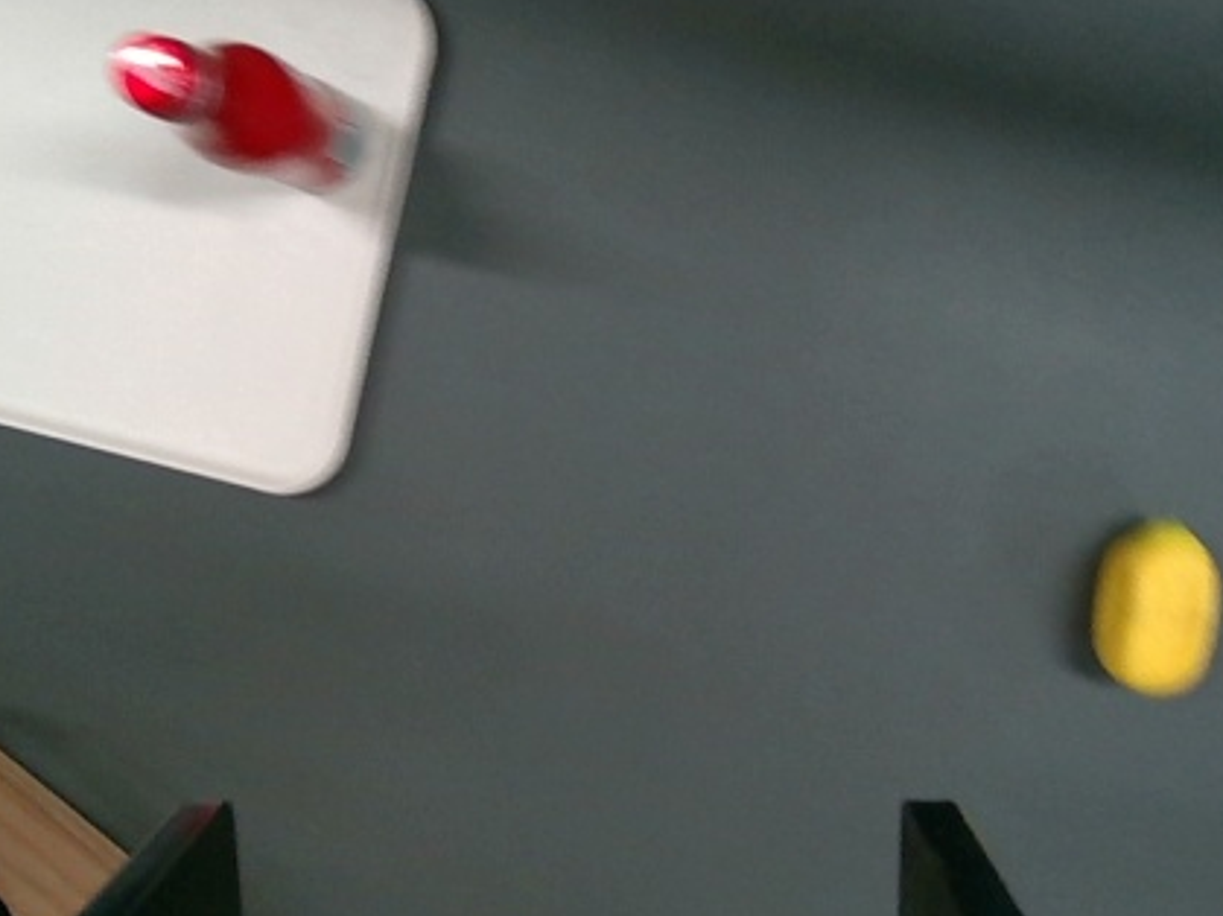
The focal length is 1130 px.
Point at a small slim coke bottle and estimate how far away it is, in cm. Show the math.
Location: (252, 115)
Opposite edges: (208, 157), (261, 50)
Span in the image = √((261 − 208)² + (157 − 50)²) = 119 px
Real span ≈ 4.7 cm
Distance = focal length × real span ÷ span in the image = 1130 × 4.7 ÷ 119 = 44.6 cm
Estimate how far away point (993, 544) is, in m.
0.591
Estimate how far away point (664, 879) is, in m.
0.618
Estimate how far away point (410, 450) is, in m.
0.588
